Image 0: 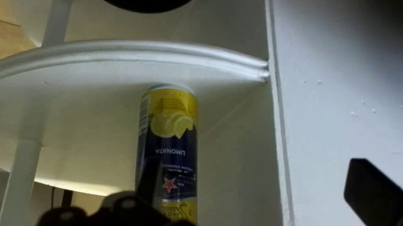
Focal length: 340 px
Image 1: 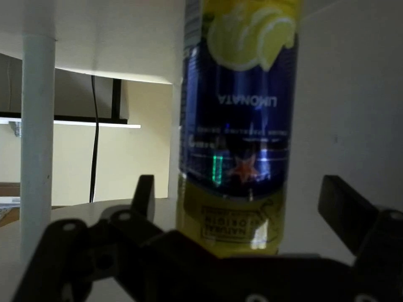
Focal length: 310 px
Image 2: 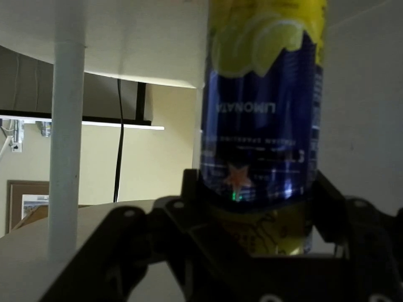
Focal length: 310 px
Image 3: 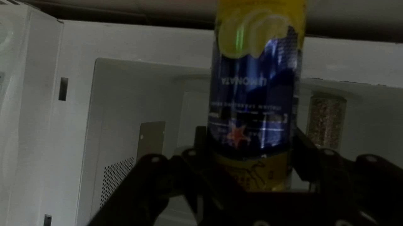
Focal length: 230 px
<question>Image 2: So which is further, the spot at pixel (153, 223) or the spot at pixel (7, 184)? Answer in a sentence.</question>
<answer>Comparing the spot at pixel (153, 223) with the spot at pixel (7, 184), the object at greater depth is the spot at pixel (7, 184).</answer>
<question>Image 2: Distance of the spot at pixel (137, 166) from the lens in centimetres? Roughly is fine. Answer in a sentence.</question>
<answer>The camera sees the spot at pixel (137, 166) at a depth of 234 cm.</answer>
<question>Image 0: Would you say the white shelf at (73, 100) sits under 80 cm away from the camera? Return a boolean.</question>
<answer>True</answer>
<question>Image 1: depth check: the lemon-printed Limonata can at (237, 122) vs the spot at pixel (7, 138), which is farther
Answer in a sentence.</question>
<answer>Checking the lemon-printed Limonata can at (237, 122) against the spot at pixel (7, 138), the farther from the camera turns out to be the spot at pixel (7, 138).</answer>
